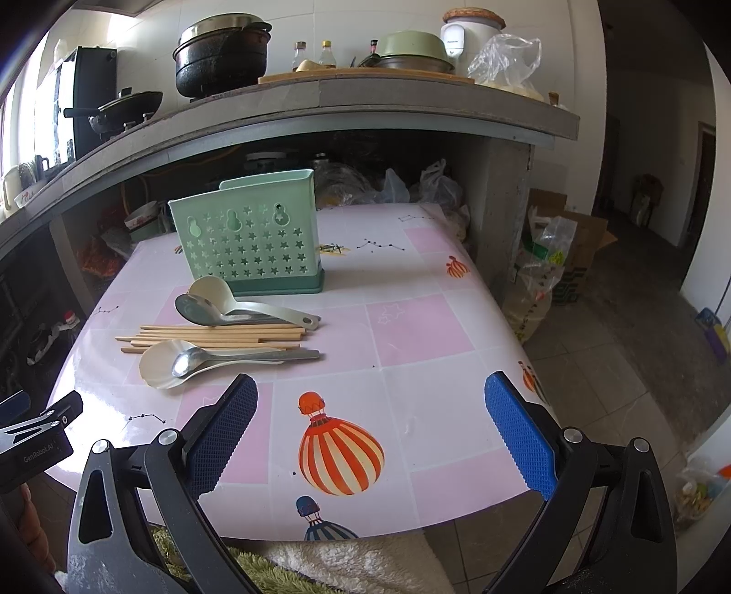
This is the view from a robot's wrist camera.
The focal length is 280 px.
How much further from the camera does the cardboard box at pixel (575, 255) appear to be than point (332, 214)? Estimated 360 millimeters.
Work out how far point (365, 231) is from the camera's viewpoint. Around 494 millimeters.
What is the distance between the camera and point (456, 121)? Somewhere near 491 millimeters.
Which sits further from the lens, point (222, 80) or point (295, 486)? Probably point (222, 80).
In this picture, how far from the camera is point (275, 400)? About 219 millimeters from the camera.
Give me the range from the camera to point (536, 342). Around 933 millimeters.
